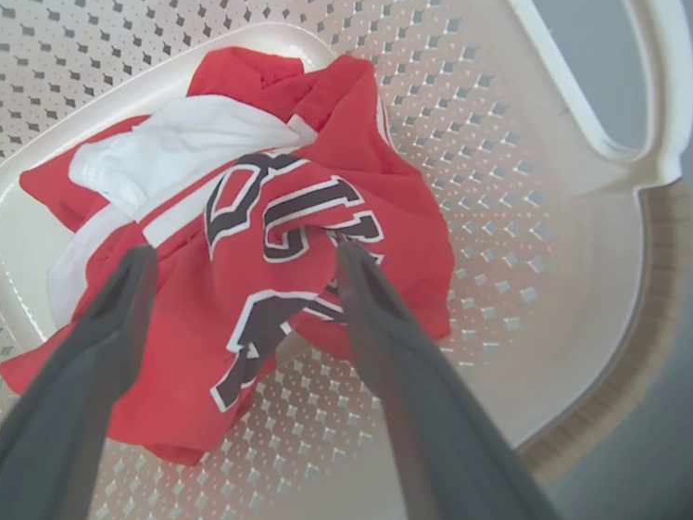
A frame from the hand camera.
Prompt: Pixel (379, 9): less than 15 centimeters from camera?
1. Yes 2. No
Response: 2.

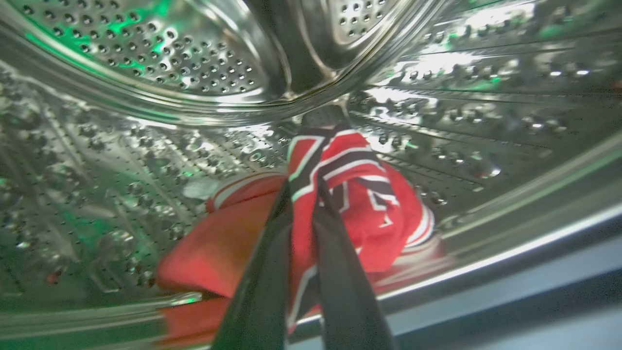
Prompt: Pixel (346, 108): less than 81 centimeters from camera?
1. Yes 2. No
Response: 1.

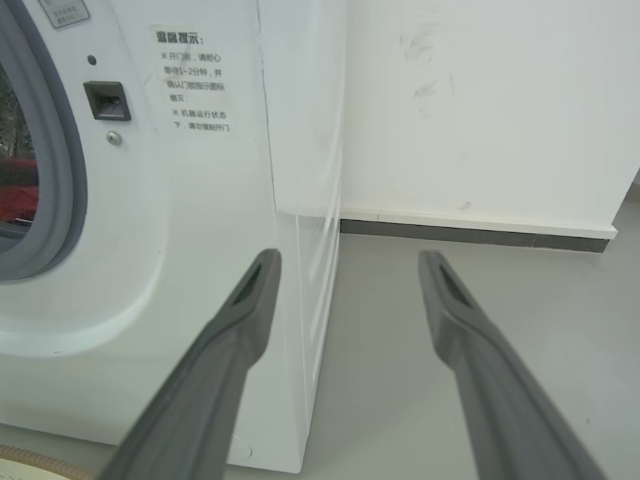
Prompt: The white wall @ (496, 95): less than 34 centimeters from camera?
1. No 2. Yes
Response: 1.

